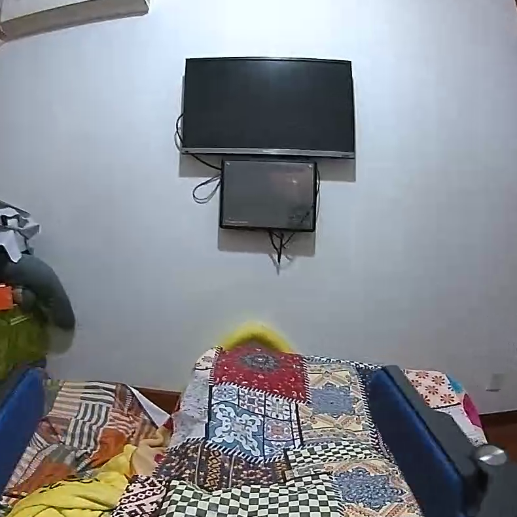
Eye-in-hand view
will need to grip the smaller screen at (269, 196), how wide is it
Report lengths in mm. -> Side to side, the width of the smaller screen at (269, 196) is about 406 mm.
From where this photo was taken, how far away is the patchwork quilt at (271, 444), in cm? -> The camera is separated from the patchwork quilt at (271, 444) by 78.0 cm.
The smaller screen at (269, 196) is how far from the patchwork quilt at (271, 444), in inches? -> The smaller screen at (269, 196) lies at a distance from the patchwork quilt at (271, 444) of about 41.7 in.
